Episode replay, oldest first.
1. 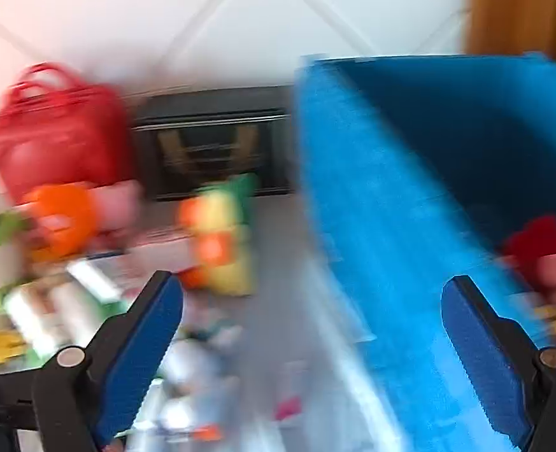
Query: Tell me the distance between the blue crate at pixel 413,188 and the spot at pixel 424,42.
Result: about 26.9 inches
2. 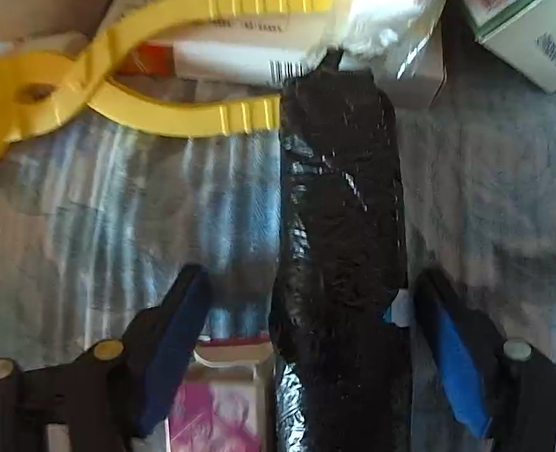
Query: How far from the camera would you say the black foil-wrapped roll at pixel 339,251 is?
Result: about 3.8 inches
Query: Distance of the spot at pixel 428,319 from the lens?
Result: about 4.0 inches
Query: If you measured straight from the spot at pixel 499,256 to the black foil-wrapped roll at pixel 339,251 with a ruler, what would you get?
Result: about 2.6 inches
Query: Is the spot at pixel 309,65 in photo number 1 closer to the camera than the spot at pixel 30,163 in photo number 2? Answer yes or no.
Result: no
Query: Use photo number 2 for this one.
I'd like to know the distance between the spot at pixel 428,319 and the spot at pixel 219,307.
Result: about 2.5 inches
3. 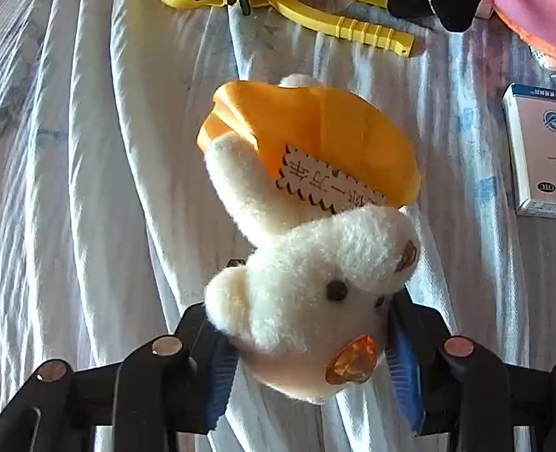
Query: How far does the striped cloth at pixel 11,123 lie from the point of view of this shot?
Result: about 9.2 inches
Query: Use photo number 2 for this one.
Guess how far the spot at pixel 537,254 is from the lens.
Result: about 4.7 inches
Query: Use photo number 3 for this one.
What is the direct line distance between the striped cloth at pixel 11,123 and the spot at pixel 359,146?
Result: about 10.0 inches
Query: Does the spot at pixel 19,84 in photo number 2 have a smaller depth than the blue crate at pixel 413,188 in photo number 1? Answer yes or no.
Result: yes
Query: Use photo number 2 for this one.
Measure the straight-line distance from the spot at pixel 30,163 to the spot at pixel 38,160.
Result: about 0.2 inches
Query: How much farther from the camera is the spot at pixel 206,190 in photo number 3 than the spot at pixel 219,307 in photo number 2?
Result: 2.5 inches
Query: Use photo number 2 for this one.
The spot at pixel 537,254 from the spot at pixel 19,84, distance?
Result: about 8.2 inches
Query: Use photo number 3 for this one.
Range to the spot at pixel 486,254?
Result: about 6.3 inches
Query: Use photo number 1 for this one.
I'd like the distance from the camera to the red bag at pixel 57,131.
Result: about 21.8 inches
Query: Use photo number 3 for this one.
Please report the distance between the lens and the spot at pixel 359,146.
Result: about 4.7 inches
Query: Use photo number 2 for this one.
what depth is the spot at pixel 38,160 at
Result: about 5.6 inches
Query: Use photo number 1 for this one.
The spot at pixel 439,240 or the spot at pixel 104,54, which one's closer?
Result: the spot at pixel 439,240
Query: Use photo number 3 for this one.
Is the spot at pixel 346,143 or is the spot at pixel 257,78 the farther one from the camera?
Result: the spot at pixel 257,78
